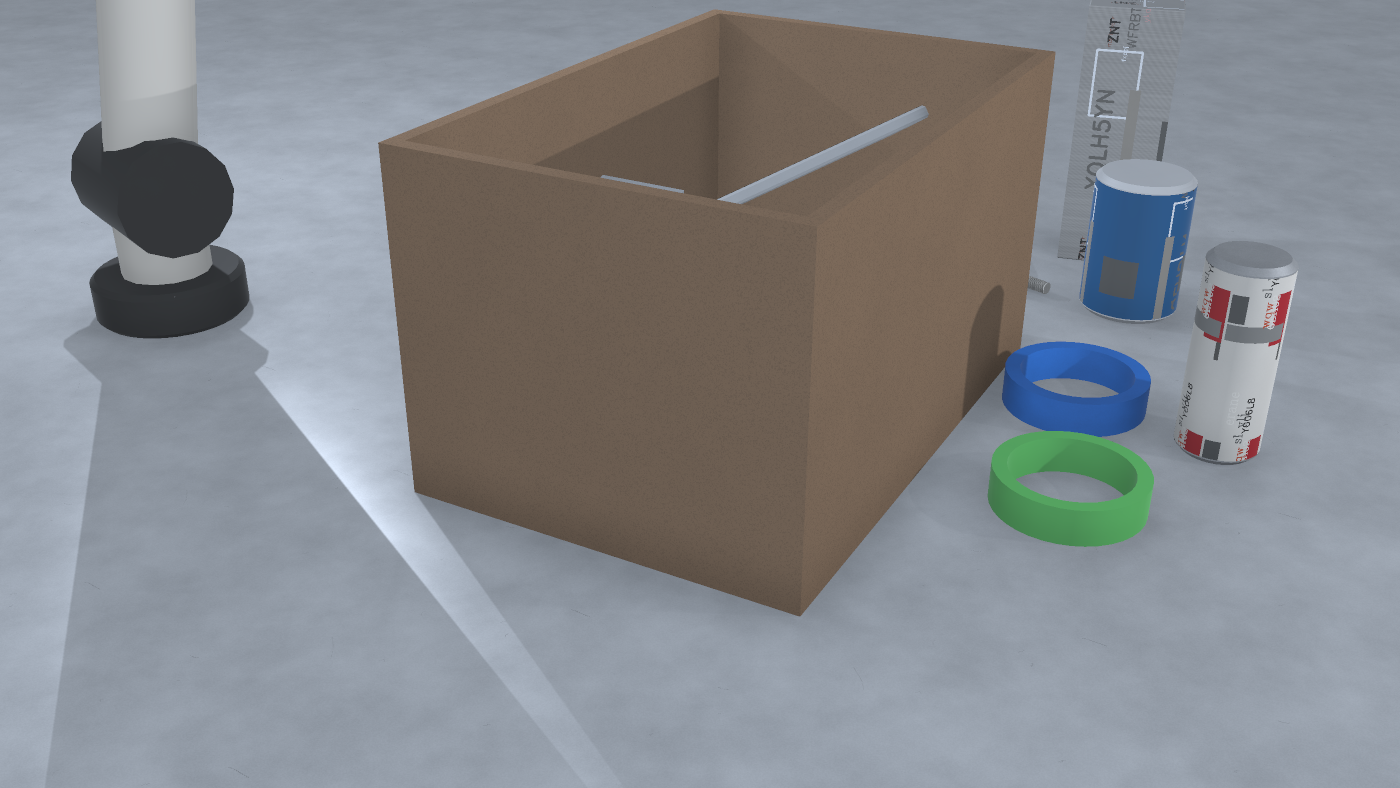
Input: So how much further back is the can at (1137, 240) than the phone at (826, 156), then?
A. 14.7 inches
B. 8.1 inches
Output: B. 8.1 inches
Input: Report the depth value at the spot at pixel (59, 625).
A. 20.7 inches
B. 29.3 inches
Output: B. 29.3 inches
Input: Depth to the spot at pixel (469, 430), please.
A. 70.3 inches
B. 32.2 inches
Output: B. 32.2 inches
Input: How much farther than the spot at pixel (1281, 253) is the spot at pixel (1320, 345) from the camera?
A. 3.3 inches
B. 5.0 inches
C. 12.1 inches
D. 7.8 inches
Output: D. 7.8 inches
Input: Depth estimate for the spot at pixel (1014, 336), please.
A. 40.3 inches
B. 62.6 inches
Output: A. 40.3 inches
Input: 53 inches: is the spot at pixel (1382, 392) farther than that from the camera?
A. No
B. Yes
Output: A. No
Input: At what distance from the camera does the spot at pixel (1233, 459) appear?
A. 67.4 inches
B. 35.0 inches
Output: B. 35.0 inches
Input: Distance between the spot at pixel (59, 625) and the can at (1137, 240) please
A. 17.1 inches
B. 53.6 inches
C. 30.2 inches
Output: C. 30.2 inches
